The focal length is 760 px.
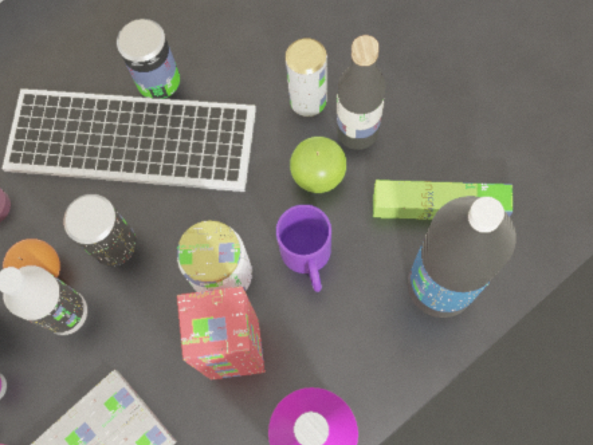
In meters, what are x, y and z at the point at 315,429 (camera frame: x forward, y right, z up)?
(0.678, 0.017, -0.183)

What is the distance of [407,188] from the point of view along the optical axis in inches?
40.27

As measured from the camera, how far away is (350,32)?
1.149 m

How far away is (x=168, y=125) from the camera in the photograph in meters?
1.100

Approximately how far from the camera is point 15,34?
1173mm

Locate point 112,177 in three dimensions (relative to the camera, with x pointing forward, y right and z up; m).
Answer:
(1.080, -0.264, 0.065)

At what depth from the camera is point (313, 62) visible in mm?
986

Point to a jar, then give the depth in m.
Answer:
(213, 258), 0.922 m

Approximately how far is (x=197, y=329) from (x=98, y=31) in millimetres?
578

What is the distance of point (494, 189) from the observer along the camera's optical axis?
101.8 centimetres

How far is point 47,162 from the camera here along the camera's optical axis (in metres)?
1.086

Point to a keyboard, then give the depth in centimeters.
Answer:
[132, 140], 109.2 centimeters

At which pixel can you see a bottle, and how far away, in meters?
(313, 433), 0.677 meters

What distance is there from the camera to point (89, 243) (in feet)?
3.085
